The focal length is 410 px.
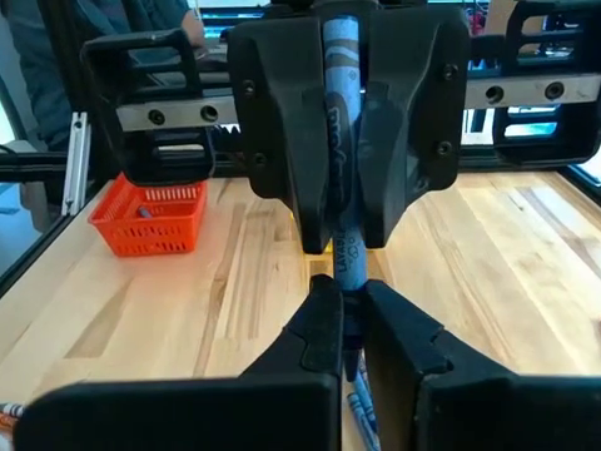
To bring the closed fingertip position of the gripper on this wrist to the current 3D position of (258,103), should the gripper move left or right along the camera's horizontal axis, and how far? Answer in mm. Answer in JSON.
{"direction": "left", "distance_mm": 30}

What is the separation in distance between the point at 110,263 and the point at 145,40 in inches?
15.26

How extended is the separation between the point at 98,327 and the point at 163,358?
0.081 meters

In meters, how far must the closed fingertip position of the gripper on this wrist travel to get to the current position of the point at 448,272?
0.361

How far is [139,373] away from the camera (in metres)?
0.341

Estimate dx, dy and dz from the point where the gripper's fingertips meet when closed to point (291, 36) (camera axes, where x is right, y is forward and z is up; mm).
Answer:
(-19, 12, 75)

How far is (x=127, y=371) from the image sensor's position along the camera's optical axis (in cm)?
34.4

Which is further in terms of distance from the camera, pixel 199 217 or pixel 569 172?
pixel 569 172

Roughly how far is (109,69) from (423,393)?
0.509 ft

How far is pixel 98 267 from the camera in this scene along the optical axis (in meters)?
0.465

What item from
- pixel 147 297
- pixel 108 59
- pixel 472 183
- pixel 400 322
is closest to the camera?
pixel 400 322

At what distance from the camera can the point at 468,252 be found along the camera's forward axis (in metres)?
0.466

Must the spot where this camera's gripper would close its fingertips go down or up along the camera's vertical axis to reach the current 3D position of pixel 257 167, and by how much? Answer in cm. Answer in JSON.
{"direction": "up", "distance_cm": 3.9}

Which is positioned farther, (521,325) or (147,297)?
(147,297)

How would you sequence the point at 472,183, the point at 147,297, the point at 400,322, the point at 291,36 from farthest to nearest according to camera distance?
the point at 472,183
the point at 147,297
the point at 291,36
the point at 400,322

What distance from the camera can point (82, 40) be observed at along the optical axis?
551mm

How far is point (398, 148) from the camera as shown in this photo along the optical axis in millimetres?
96

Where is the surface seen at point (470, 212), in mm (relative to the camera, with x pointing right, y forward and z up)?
(231, 540, 18)

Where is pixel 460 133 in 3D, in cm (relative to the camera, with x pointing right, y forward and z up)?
(5.4, 13.3, 3.1)

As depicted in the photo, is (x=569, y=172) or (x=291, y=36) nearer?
(x=291, y=36)

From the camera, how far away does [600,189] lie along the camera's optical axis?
549 millimetres

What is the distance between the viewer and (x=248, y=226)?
0.531 meters

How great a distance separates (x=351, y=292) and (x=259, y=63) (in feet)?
0.249

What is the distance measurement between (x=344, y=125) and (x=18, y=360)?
15.15 inches

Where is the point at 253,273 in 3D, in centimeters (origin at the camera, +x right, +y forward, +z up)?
(-5.1, 44.7, -5.3)

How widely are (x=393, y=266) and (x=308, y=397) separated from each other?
42.8cm

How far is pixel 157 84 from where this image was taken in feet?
0.525
